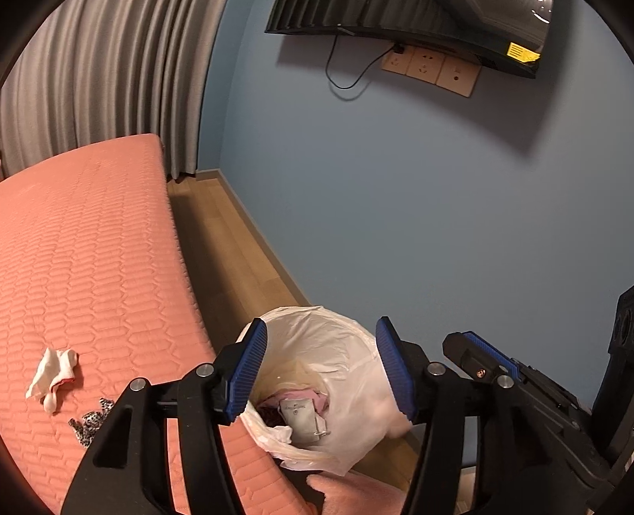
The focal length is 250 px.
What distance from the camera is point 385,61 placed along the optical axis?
1.479 feet

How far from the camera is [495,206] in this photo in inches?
15.07

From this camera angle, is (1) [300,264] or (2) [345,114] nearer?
(2) [345,114]

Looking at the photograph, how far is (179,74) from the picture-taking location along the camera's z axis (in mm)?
977

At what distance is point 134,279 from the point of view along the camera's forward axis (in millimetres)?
346

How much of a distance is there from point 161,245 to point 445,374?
511 millimetres

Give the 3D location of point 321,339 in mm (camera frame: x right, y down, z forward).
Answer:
(8, 154, 440)

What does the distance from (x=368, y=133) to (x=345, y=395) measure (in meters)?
0.63

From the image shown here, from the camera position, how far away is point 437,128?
43.1cm

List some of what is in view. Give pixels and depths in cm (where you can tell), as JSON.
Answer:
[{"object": "spotted scrap", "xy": [91, 425]}, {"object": "crumpled white tissue", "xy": [52, 375]}, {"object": "pink bed", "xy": [85, 253]}, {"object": "white bag", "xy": [349, 357], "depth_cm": 42.3}, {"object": "wood floor strip", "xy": [236, 253], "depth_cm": 116.3}, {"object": "wall-mounted TV", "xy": [417, 22]}]

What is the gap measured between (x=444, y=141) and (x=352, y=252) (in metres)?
0.42

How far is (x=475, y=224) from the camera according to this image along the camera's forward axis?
0.43 meters

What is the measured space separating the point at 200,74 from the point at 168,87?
21.6 cm

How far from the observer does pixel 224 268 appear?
3.534 feet

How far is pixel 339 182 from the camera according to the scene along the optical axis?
28.07 inches

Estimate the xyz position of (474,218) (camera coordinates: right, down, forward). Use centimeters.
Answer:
(32.4, -8.0, 42.6)

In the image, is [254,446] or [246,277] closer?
[254,446]

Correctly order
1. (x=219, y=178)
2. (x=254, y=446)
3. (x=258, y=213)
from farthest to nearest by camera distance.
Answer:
1. (x=219, y=178)
2. (x=258, y=213)
3. (x=254, y=446)
